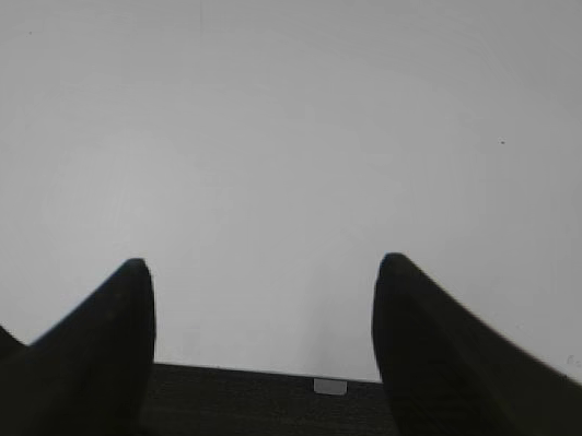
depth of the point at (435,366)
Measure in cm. 8.8
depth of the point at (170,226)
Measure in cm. 31.9
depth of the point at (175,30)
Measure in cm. 36.5
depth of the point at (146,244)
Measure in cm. 31.5
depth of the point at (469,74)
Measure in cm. 37.1
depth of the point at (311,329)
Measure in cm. 30.8
